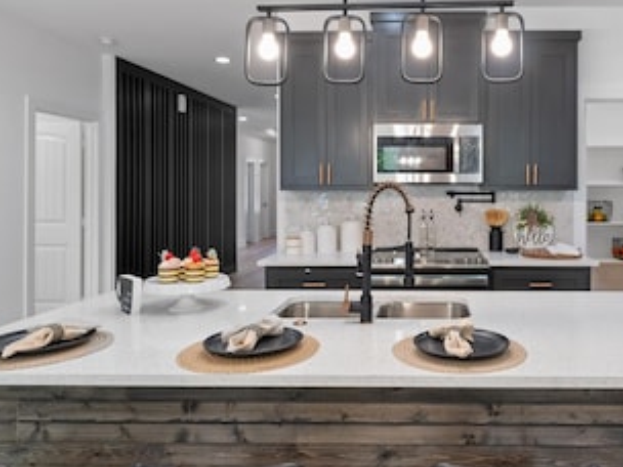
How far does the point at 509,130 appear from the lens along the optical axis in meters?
3.78

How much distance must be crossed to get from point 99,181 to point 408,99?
10.7 feet

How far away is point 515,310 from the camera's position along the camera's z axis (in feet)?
6.85

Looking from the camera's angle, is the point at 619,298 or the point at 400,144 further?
the point at 400,144

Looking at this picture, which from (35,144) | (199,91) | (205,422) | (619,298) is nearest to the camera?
(205,422)

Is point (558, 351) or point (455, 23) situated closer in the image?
point (558, 351)

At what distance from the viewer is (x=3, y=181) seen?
4748 millimetres

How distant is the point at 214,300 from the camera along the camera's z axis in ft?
8.25

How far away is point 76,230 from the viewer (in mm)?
5778

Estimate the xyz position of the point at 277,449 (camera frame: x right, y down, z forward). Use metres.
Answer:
(-0.08, 0.63, 1.79)

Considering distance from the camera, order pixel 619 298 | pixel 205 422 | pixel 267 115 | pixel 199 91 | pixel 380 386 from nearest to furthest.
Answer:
pixel 380 386
pixel 205 422
pixel 619 298
pixel 199 91
pixel 267 115

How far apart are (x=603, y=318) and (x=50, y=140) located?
535 centimetres

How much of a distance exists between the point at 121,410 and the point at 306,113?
2683mm

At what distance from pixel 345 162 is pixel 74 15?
2.35m

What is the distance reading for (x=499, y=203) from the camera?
4076 millimetres

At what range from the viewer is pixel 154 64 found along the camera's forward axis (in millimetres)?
6207

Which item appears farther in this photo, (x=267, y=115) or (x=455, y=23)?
(x=267, y=115)

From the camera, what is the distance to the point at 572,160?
145 inches

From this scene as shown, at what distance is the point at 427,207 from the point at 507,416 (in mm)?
2689

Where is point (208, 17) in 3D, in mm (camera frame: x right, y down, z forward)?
(-750, -1664, 4465)

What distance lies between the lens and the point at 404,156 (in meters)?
3.93

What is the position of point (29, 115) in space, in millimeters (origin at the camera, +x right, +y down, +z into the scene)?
(-2141, -957, 4958)

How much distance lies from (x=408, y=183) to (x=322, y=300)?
176 cm
